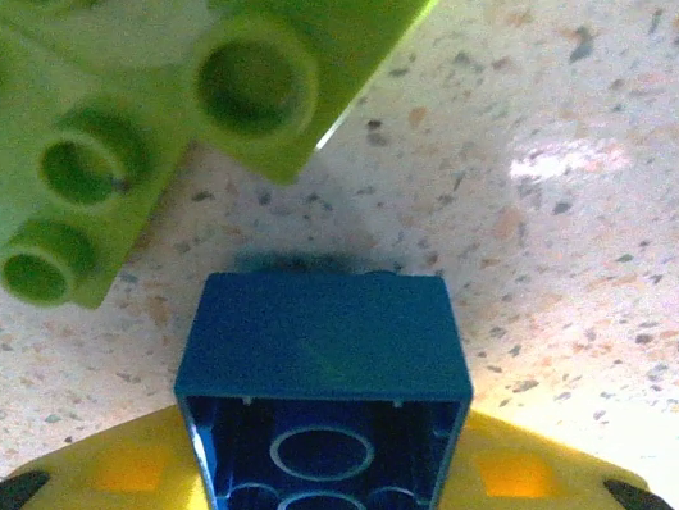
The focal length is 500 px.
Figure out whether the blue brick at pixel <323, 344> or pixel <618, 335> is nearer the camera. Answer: the blue brick at pixel <323, 344>
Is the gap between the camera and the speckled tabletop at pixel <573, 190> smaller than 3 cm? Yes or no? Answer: no
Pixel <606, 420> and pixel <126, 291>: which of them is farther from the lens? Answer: pixel <606, 420>
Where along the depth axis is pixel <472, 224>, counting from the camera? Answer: 7 cm
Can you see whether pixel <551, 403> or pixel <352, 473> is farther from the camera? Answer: pixel <551, 403>
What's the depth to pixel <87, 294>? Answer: 6 cm
